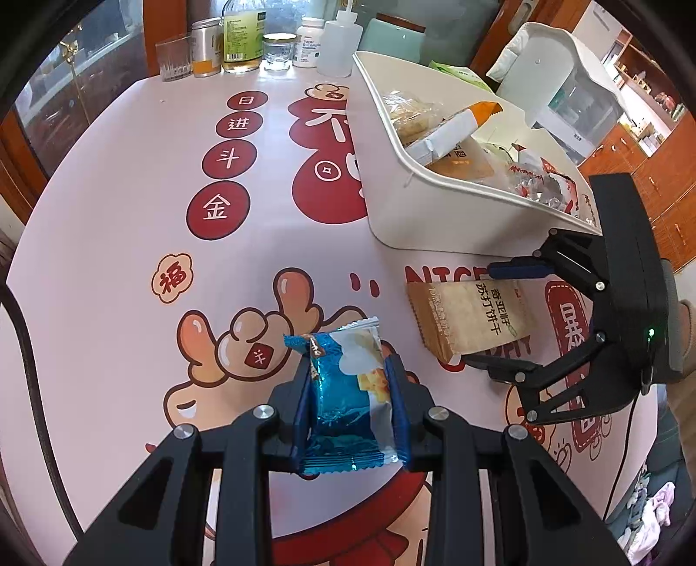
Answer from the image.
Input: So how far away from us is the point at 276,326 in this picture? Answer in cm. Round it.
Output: Roughly 17 centimetres from the viewpoint.
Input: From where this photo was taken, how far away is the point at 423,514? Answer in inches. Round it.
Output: Somewhere near 5 inches.
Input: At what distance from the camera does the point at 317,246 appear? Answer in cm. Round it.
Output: Depth: 19 centimetres.
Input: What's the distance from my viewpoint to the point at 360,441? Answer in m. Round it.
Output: Its depth is about 0.08 metres.
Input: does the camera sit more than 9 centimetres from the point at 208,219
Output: yep
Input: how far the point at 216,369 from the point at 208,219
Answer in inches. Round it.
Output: I get 5 inches.
